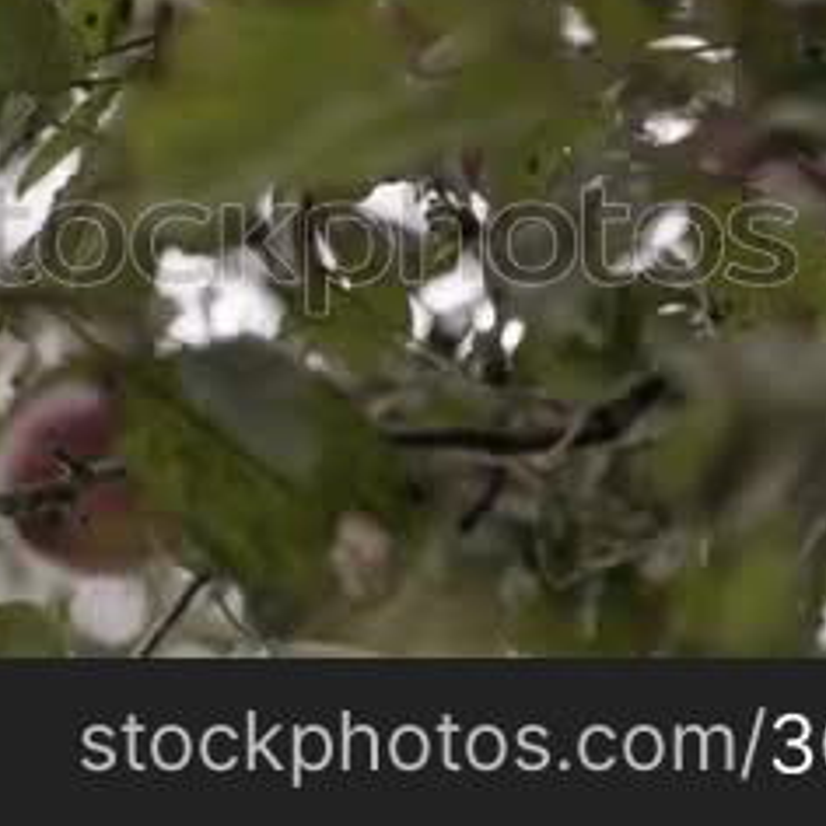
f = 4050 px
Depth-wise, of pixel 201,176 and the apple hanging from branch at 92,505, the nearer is pixel 201,176.
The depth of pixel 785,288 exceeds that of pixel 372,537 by 18.0 cm.
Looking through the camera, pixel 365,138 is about 92.6 cm away.
